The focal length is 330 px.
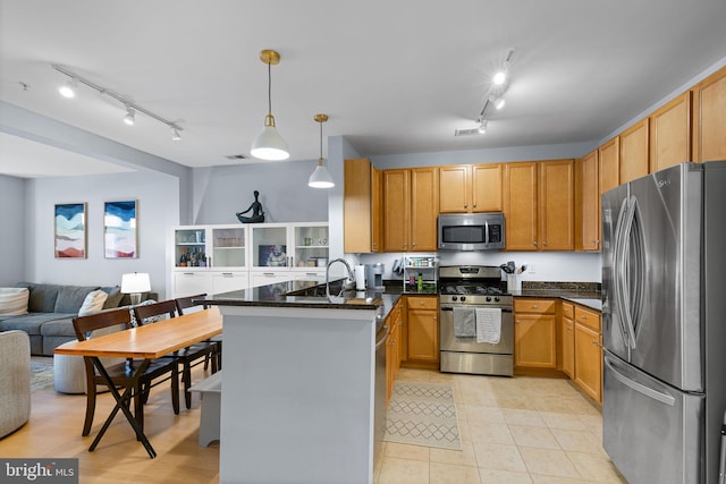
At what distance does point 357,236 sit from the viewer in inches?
145

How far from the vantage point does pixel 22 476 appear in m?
2.00

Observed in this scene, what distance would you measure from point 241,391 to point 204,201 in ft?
13.4

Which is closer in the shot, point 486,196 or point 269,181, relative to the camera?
point 486,196

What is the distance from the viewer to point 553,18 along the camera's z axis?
185 centimetres

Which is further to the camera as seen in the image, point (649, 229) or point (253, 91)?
point (253, 91)

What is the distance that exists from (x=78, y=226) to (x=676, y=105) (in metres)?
7.57

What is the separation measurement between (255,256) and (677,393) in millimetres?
4373

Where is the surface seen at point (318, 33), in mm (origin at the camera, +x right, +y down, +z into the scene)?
(-267, -1242, 1979)

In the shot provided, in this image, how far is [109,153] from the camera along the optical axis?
3.91 metres

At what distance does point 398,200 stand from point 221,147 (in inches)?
92.0

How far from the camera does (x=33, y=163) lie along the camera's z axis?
15.7ft

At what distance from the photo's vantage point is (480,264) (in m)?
4.27

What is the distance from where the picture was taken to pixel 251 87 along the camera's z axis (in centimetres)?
263

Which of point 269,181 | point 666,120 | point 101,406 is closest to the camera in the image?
point 666,120

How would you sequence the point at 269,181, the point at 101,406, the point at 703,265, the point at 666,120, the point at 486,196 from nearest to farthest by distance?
the point at 703,265
the point at 666,120
the point at 101,406
the point at 486,196
the point at 269,181

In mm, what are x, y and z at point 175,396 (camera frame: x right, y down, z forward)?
(-1576, 1295, 2791)

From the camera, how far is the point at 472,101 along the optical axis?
2.87 m

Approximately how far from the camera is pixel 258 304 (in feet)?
6.02

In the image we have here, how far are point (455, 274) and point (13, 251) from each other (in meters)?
7.08

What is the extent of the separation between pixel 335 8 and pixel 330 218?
221 centimetres

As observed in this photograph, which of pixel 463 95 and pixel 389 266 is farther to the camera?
pixel 389 266

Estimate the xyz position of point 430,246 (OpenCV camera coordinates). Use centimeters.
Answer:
(84, 6, 414)
